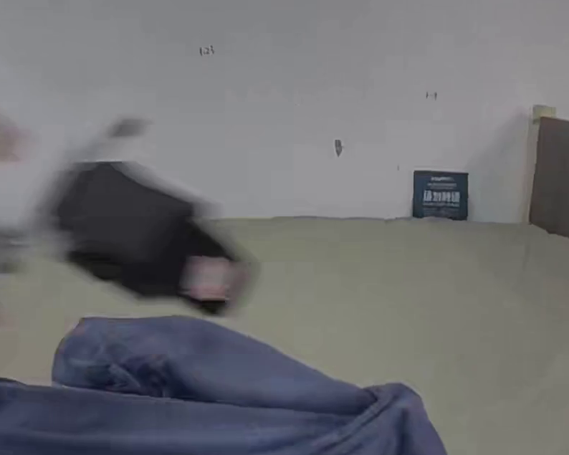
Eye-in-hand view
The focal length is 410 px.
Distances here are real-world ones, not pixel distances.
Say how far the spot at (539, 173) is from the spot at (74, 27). approx. 135.3 cm
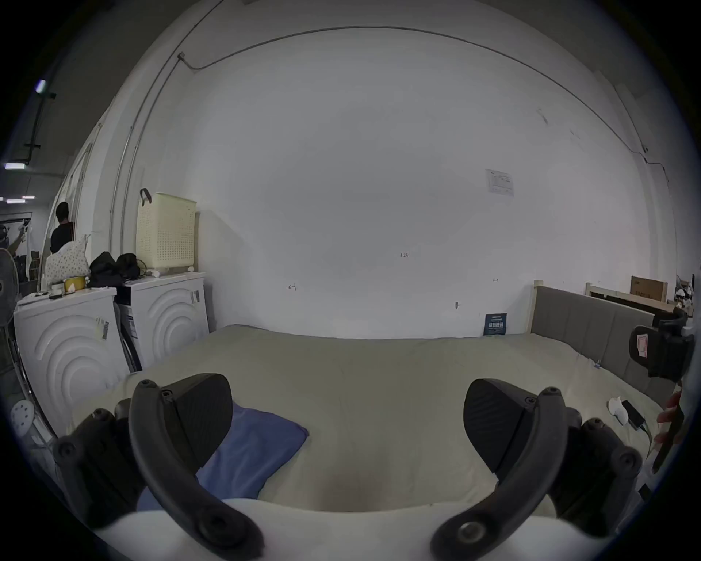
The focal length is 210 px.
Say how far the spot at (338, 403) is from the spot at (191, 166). approx. 187.1 cm
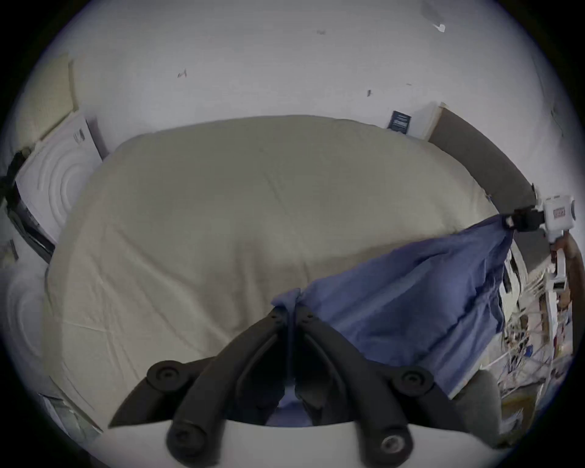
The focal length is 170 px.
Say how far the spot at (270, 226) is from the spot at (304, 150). approx. 31.4 cm
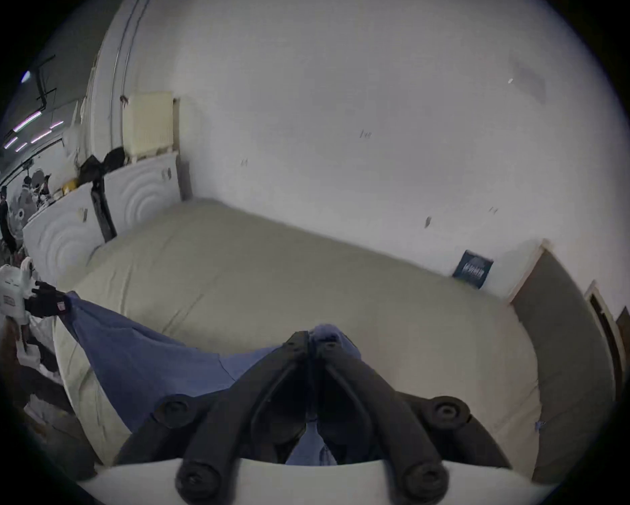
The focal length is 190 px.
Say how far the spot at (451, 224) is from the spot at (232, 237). approx. 94.9 cm
